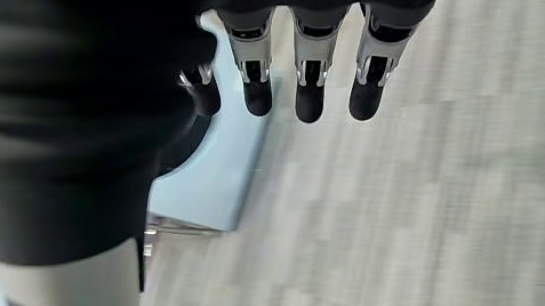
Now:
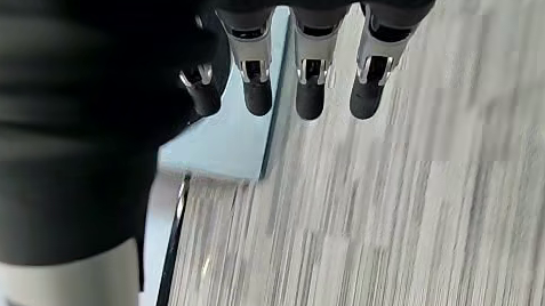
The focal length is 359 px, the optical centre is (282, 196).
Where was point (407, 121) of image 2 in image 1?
[373, 189]
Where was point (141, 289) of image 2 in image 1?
on the gripper
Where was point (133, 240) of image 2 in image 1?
on the gripper
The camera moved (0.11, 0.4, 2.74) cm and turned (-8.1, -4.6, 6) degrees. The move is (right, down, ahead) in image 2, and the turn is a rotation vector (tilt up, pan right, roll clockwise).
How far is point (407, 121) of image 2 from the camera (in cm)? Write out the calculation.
Match in image 1: (373, 189)
Lens distortion: small
Without the rotation = (373, 189) rotated by (8.1, 4.6, -6) degrees = (402, 126)
Parallax in x = 402 - 407 = -5 px, too small to triangulate
Depth ≈ 72.6 cm
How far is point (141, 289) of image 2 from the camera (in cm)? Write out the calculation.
Match in image 1: it moves with the camera, so can't triangulate
Depth ≈ 8.8 cm
